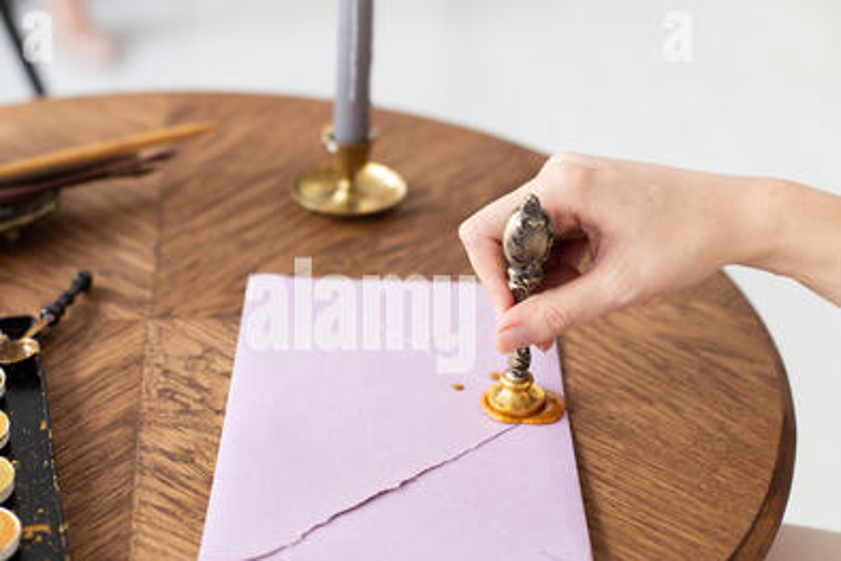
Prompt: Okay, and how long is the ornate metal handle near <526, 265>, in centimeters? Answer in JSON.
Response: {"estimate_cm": 7}

